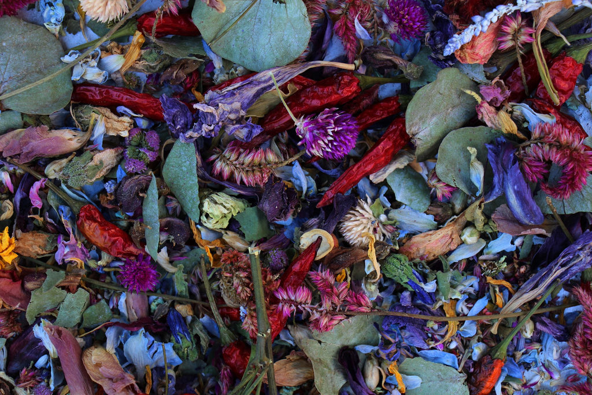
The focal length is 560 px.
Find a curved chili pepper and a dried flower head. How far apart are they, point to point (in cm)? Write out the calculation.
Curved chili pepper: pixel (275, 317), depth ≈ 20.8 cm
Dried flower head: pixel (244, 164), depth ≈ 21.3 cm
Gap in the image plane ≈ 5.8 cm
Depth gap = 21.3 - 20.8 = 0.5 cm
Distance = √(gap in the image plane² + depth gap²) = √(5.8² + 0.5²) = 5.8 cm
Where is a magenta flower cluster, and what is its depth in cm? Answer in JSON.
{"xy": [328, 133], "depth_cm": 20.1}
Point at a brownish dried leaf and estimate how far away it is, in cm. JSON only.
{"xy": [435, 241], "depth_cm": 21.8}
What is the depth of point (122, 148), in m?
0.217
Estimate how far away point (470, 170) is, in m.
0.211
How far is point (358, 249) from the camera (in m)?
0.215
